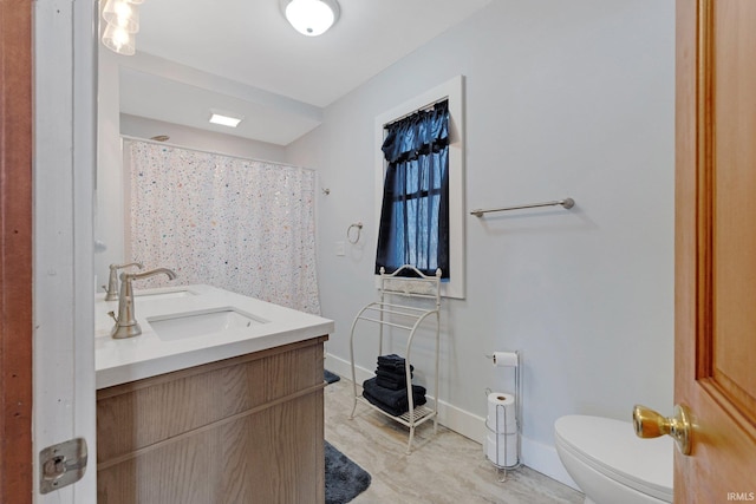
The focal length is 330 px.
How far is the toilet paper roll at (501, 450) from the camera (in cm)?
158.4
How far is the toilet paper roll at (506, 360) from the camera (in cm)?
163.0
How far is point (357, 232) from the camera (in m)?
2.730
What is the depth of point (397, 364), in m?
2.041
